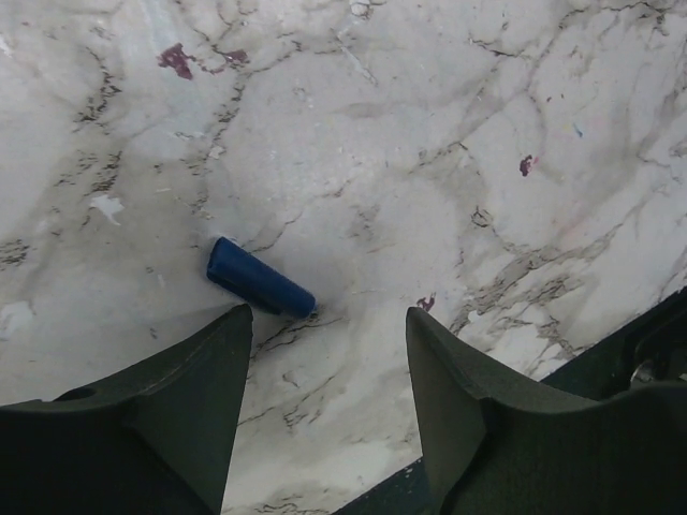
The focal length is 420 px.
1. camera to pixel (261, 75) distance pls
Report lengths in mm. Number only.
129
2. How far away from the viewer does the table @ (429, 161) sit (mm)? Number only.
169
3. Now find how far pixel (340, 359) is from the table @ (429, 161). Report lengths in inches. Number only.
3.6
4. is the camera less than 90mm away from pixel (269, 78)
no
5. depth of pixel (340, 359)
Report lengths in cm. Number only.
18.0
